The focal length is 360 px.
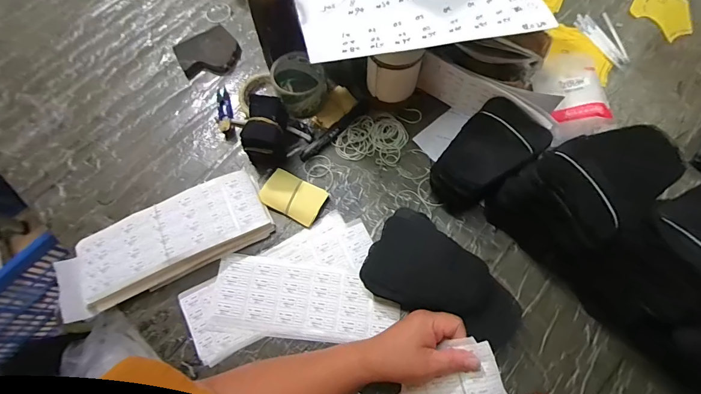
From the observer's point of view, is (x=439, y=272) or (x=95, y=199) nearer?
(x=439, y=272)

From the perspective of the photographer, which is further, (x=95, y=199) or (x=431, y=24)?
(x=95, y=199)

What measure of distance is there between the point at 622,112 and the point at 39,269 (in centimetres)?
111.0

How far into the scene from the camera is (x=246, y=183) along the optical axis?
0.541 meters

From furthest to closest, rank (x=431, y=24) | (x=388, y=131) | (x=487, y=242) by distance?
1. (x=388, y=131)
2. (x=487, y=242)
3. (x=431, y=24)

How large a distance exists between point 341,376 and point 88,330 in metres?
0.809

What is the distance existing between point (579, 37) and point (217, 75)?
0.655 meters

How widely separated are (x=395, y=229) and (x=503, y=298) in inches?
6.27

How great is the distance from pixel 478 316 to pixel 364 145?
30.4 cm

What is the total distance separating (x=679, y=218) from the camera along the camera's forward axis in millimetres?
360

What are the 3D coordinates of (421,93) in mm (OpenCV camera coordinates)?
(123, -178, 620)

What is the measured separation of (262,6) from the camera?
532 millimetres

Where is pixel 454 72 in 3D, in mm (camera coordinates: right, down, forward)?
(157, -189, 547)

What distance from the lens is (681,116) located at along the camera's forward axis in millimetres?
591

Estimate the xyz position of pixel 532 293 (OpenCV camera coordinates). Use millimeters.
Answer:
(253, 134, 501)

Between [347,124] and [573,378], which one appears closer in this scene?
[573,378]

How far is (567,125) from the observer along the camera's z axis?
1.856ft

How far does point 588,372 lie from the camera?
1.510ft

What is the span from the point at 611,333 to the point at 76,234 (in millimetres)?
758

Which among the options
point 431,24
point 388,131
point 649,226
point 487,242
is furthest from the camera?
point 388,131

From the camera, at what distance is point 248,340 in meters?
0.477

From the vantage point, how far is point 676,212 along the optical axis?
1.192ft

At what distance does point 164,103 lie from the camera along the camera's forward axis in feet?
2.041
